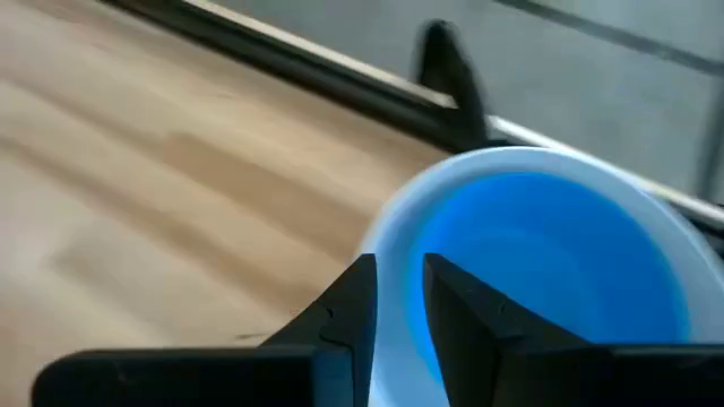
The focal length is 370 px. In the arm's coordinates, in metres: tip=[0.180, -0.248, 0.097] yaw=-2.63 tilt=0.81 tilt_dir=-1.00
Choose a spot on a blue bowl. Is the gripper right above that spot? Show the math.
Blue bowl: pixel (543, 260)
Going straight down, the gripper lands at: (400, 307)
Offset right in the image ≈ 0.076 m
Offset up in the image ≈ 0.027 m
Image right, in the arm's axes = (cos(yaw), sin(yaw)) = (cos(-2.63), sin(-2.63)) = (-0.872, -0.490)
Image up, in the arm's axes = (-sin(yaw), cos(yaw)) = (0.490, -0.872)
Move = offset right × image right + offset up × image up = 0.076 × (-0.872, -0.490) + 0.027 × (0.490, -0.872) = (-0.053, -0.061) m
Goal = tip + move = (0.180, -0.248) + (-0.053, -0.061) = (0.127, -0.309) m
Length of the move = √((-0.053)² + (-0.061)²) = 0.081 m
Lined up (within 0.02 m)? 0.081 ≥ 0.02, so no
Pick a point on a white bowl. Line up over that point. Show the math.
White bowl: pixel (389, 226)
Going straight down, the gripper lands at: (400, 307)
Offset right in the image ≈ -0.004 m
Offset up in the image ≈ 0.033 m
Image right, in the arm's axes = (cos(yaw), sin(yaw)) = (cos(-2.63), sin(-2.63)) = (-0.872, -0.490)
Image up, in the arm's axes = (-sin(yaw), cos(yaw)) = (0.490, -0.872)
Move = offset right × image right + offset up × image up = -0.004 × (-0.872, -0.490) + 0.033 × (0.490, -0.872) = (0.020, -0.027) m
Goal = tip + move = (0.180, -0.248) + (0.020, -0.027) = (0.200, -0.275) m
Length of the move = √(0.020² + (-0.027)²) = 0.034 m
Lined up already (within 0.02 m)? 0.034 ≥ 0.02, so no
